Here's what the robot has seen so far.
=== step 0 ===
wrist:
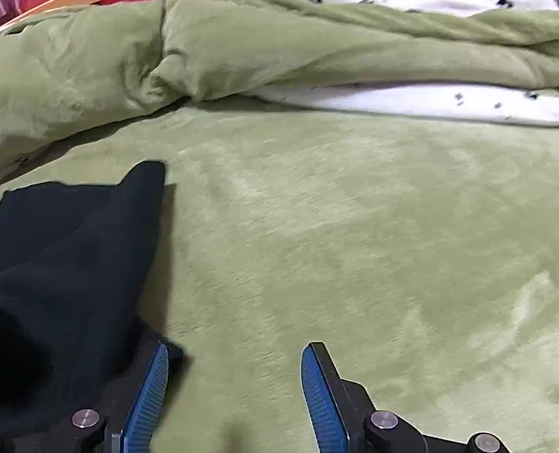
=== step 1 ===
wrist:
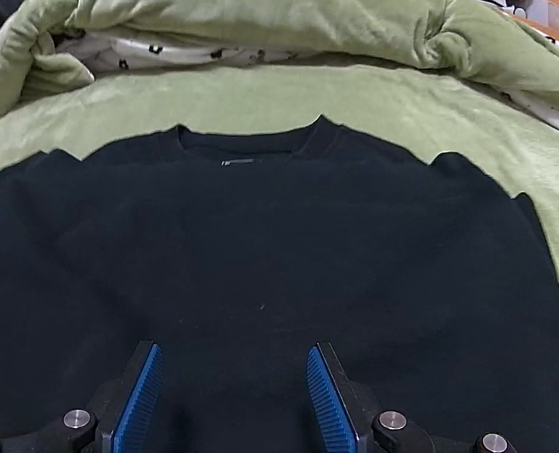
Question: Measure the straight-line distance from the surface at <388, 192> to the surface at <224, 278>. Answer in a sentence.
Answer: A straight line from the surface at <388, 192> to the surface at <224, 278> would be 6.4in long.

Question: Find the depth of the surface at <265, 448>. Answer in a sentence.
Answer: Measured from the camera, the surface at <265, 448> is 5.8in away.

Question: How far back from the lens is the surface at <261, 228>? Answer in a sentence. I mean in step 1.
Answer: From the lens, the surface at <261, 228> is about 10.9in away.

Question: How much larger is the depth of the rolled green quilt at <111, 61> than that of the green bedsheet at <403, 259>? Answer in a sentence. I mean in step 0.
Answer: From the camera, the rolled green quilt at <111, 61> is more distant than the green bedsheet at <403, 259> by 7.7in.

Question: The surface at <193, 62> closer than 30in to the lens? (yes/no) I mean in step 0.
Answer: yes

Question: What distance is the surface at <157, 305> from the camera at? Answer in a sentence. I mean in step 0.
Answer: The image puts the surface at <157, 305> at a depth of 9.5in.

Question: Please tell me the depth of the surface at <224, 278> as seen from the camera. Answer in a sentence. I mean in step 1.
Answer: The camera's distance to the surface at <224, 278> comes out to 9.5in.

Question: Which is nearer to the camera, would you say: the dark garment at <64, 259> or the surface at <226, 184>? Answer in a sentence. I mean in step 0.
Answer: Between the dark garment at <64, 259> and the surface at <226, 184>, the one that comes first in depth is the dark garment at <64, 259>.

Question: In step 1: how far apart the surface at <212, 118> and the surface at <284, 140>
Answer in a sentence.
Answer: distance from the surface at <212, 118> to the surface at <284, 140> is roughly 4.6in

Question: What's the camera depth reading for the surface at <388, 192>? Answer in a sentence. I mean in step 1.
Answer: The camera's distance to the surface at <388, 192> comes out to 12.1in.

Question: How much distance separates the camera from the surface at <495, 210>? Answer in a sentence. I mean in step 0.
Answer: The surface at <495, 210> sits 10.6in from the camera.

